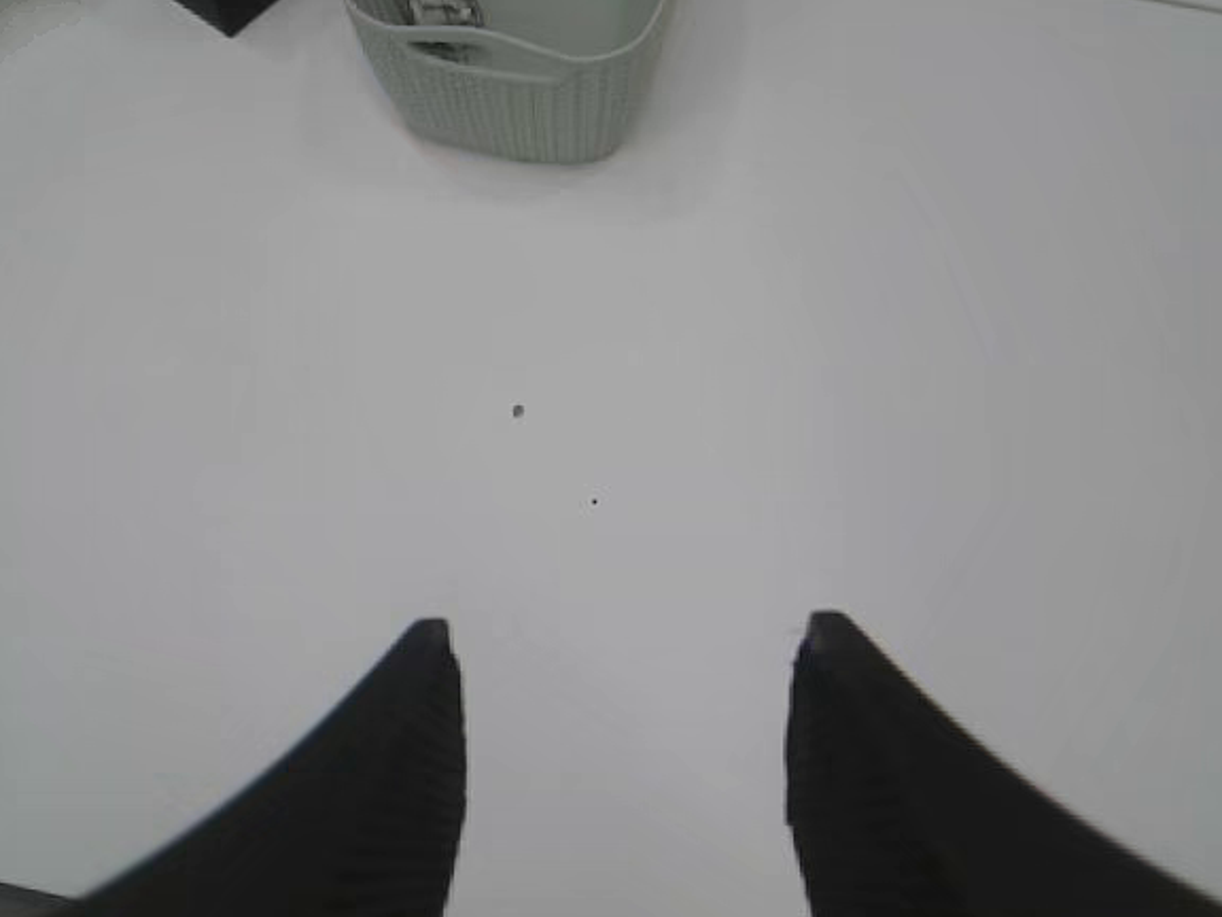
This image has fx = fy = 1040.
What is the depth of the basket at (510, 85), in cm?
48.7
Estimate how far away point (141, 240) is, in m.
0.519
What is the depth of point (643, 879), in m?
0.406
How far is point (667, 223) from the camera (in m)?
0.534
